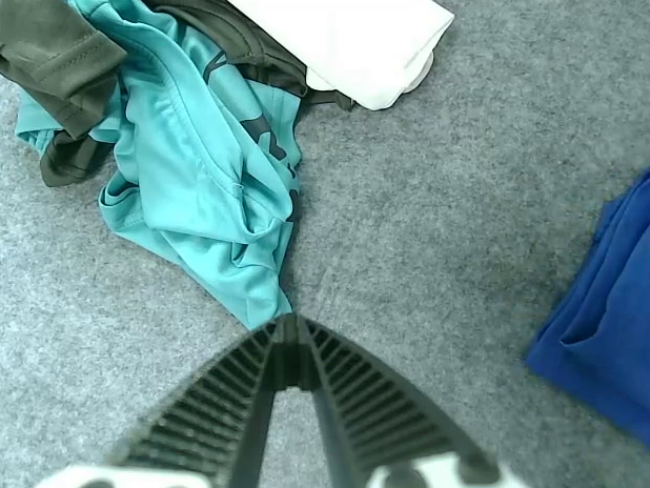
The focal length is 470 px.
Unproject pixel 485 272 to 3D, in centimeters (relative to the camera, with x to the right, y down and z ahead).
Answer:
(10.1, 1.8, 29.9)

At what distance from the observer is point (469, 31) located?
12.87 inches

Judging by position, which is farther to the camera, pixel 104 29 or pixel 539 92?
pixel 539 92

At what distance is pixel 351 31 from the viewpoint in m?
0.282

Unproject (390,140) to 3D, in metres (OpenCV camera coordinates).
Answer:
(0.044, -0.069, 0.317)

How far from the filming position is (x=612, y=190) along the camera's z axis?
0.303 meters

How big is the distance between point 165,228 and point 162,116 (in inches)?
2.62

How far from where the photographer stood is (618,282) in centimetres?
27.2

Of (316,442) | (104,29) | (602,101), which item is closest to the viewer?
(104,29)

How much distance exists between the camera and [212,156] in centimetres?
27.0

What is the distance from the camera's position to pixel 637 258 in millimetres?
272

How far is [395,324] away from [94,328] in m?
0.195

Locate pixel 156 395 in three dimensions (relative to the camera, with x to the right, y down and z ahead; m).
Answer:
(-0.107, 0.096, 0.301)

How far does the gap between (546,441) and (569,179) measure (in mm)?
162

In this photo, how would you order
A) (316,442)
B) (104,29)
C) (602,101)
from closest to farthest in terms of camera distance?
(104,29), (316,442), (602,101)

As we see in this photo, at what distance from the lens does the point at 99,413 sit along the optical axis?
0.300m

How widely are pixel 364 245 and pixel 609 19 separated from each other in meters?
0.228

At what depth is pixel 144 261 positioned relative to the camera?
1.031ft

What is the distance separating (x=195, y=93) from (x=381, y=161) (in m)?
0.123

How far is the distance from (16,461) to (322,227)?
244 millimetres

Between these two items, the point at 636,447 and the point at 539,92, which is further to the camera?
the point at 539,92

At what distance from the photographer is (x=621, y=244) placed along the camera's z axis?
277 mm

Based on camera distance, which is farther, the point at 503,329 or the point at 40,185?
the point at 40,185
